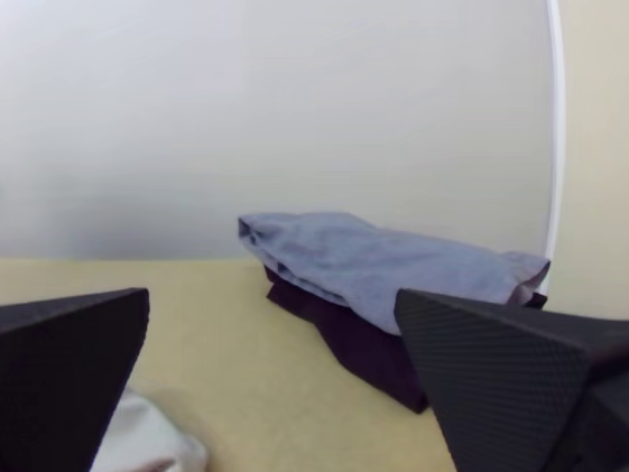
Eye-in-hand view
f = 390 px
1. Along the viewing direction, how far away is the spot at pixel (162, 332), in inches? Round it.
14 in
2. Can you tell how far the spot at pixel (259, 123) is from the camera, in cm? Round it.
60 cm
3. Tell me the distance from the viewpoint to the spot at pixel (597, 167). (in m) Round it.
0.57 m
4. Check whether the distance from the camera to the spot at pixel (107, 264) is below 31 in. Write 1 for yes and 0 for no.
1
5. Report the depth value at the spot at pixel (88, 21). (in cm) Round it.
51 cm
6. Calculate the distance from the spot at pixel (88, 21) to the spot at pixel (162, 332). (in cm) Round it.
55 cm
